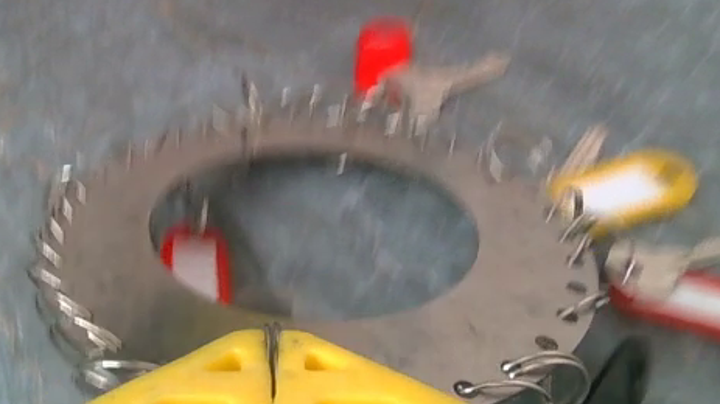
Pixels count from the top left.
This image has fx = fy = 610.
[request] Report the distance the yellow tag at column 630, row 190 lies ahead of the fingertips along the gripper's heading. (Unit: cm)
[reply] About 9.5 cm, forward only.
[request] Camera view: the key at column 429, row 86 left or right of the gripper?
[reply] From what I can see, right.
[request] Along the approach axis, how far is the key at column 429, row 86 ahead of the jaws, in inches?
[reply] About 6.0 in along the axis.
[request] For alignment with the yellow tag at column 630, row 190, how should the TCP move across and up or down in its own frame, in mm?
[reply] You'd move 111 mm to the right and 27 mm down.
